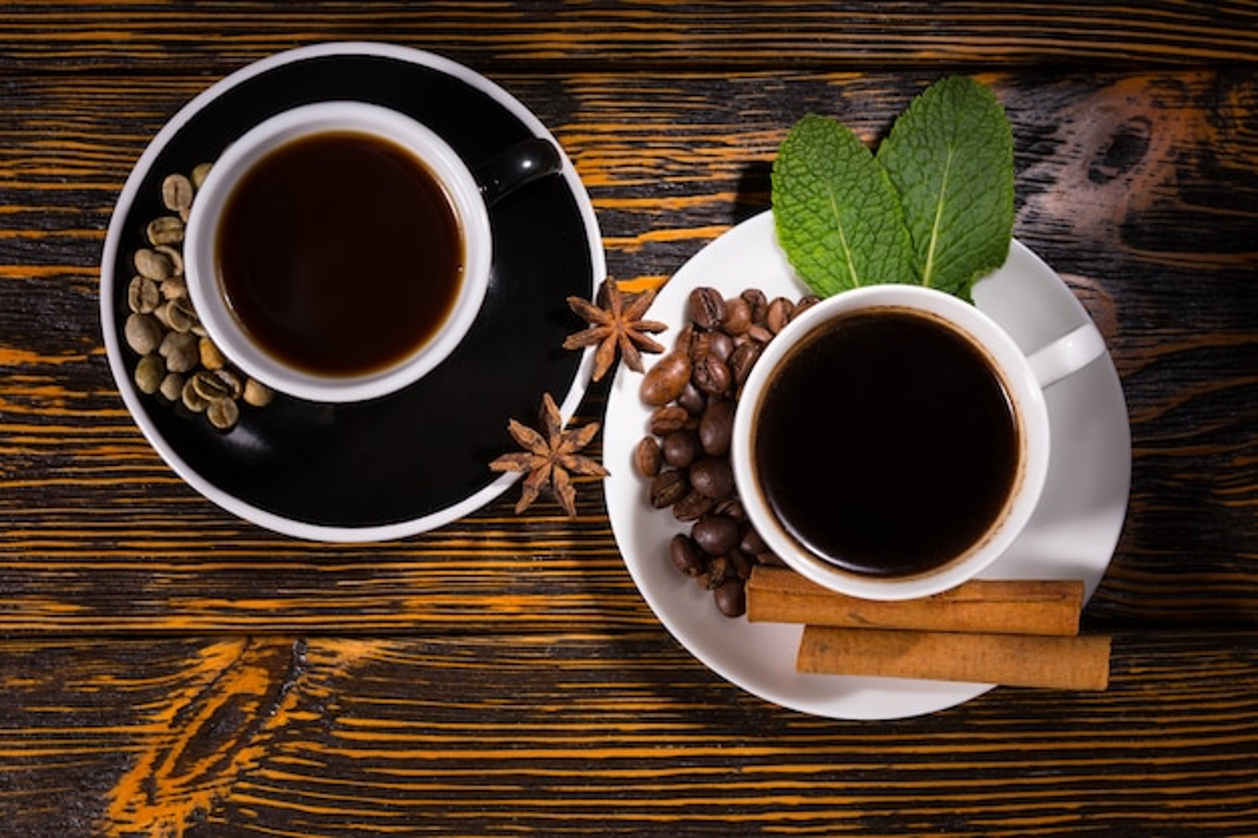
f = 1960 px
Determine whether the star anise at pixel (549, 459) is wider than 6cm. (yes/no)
No.
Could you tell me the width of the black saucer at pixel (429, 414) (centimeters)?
Approx. 13.3cm.
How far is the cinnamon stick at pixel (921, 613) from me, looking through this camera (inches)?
Approx. 20.7in.
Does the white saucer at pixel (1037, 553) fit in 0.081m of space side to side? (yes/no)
No.
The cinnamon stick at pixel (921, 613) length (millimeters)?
Approx. 89mm.
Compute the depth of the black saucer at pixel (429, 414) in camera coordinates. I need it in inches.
Approx. 20.9in.
